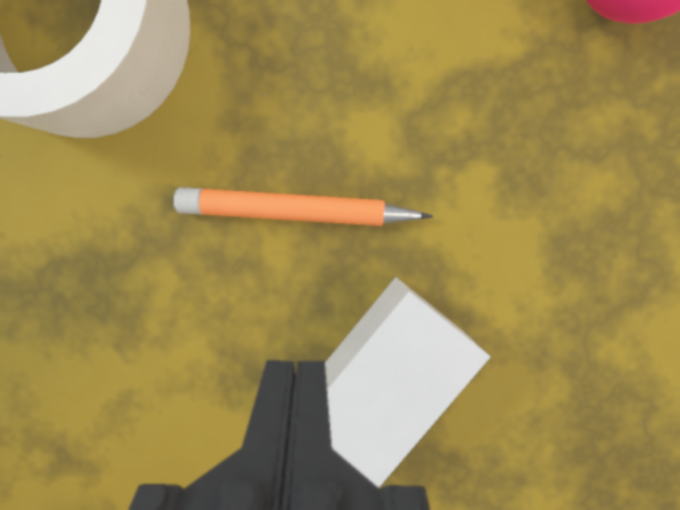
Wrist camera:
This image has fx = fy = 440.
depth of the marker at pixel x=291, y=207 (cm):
21.1
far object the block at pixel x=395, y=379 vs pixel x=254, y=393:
pixel x=254, y=393
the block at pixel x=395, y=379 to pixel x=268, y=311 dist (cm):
7.6
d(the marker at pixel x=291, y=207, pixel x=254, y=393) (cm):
10.0
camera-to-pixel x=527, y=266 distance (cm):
22.7
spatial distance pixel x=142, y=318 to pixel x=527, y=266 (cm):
19.9
